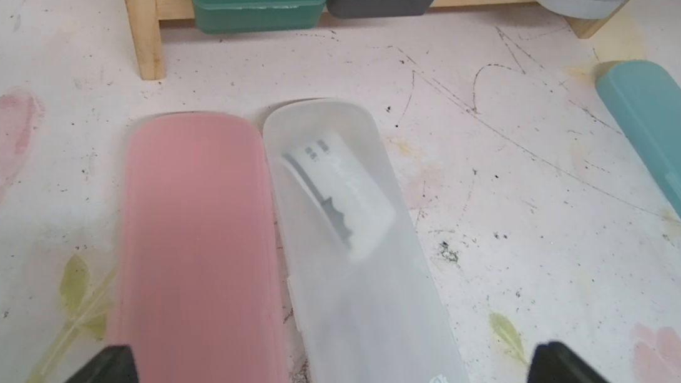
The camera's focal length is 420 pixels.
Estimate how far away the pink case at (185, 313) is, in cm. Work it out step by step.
Real size ≈ 7.4 cm
Edges: (117, 313), (281, 313)
Apparent size = 281 - 117 = 164 px
Distance = focal length * real size / apparent size = 420 * 7.4 / 164 = 19.0 cm
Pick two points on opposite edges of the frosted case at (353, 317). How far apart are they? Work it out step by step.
Real size ≈ 8.1 cm
Edges: (300, 331), (438, 296)
Apparent size = sqrt((438 - 300)^2 + (331 - 296)^2) = 142 px
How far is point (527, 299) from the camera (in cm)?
25.9
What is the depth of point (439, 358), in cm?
22.9
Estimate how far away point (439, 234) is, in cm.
26.7
